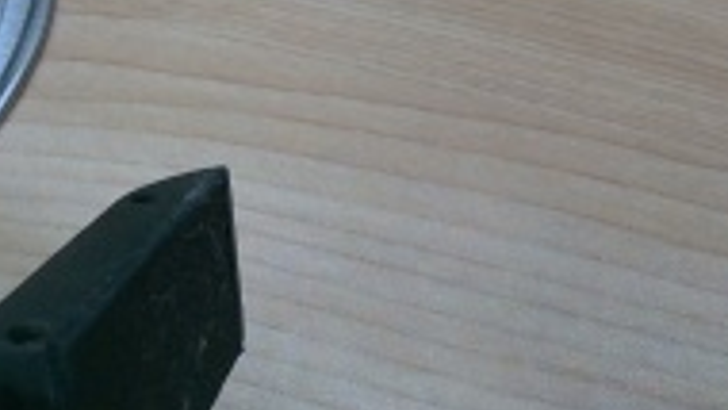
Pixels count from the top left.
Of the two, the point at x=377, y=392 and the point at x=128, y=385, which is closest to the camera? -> The point at x=128, y=385, by the look of it.
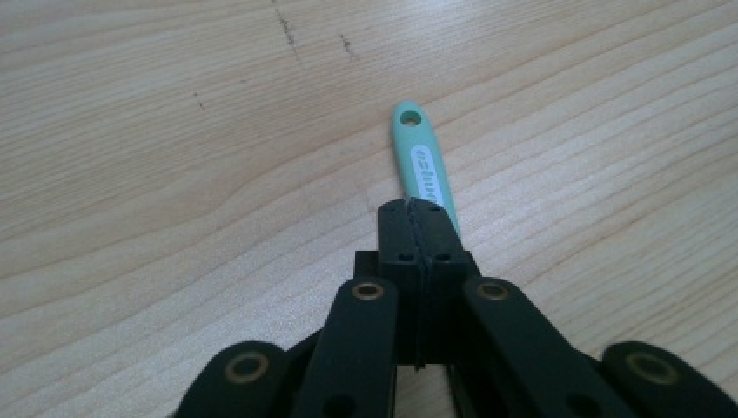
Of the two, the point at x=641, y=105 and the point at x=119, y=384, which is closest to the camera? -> The point at x=119, y=384, by the look of it.
